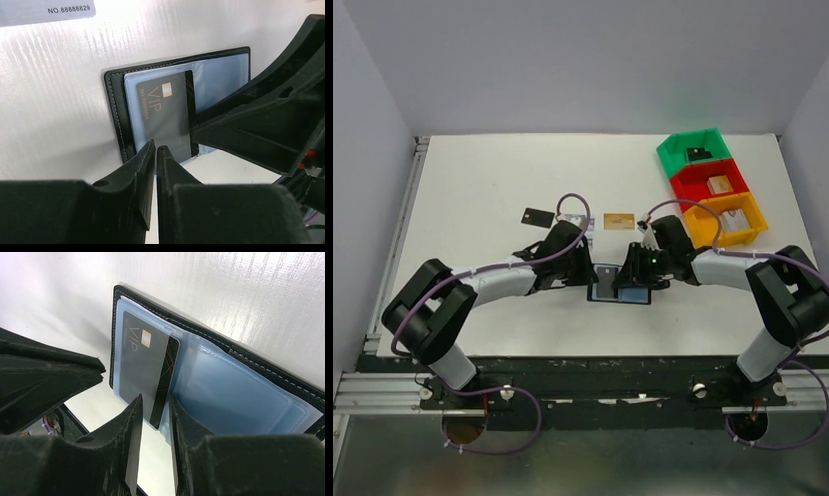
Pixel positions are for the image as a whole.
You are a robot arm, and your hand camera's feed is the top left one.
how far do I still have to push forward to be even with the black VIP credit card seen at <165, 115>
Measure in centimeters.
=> 3.4 cm.
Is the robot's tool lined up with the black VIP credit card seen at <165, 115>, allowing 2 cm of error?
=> Yes.
